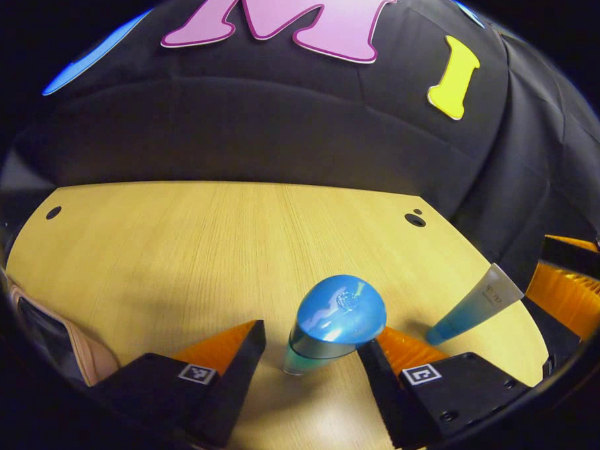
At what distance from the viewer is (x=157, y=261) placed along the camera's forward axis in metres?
0.267

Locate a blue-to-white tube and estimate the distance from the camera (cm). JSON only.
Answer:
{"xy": [474, 306], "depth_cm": 14.8}

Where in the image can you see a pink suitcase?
(57, 339)

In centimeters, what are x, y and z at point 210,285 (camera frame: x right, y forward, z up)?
(-12.1, 25.8, -9.1)

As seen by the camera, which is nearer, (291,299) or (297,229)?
(291,299)

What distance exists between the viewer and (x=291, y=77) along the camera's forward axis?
277 millimetres

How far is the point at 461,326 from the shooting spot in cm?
16.1

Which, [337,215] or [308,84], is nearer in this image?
[308,84]

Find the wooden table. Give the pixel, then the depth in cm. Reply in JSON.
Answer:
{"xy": [186, 250], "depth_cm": 29.8}

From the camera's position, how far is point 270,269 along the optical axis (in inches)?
11.79

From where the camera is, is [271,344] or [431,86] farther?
[431,86]

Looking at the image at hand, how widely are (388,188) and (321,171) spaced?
0.702 ft

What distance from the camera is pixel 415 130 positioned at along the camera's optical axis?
382 millimetres

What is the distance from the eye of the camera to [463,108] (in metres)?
0.345

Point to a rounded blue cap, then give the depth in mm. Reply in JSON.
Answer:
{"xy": [339, 315], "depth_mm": 85}

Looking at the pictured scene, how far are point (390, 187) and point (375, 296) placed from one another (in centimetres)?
51.7

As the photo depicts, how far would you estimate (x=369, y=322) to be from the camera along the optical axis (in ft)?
0.286

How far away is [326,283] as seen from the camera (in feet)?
0.324

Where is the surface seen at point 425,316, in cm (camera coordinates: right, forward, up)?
(18.6, 25.4, -15.7)

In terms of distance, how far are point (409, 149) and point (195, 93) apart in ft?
1.542

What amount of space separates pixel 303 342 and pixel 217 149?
0.391 meters
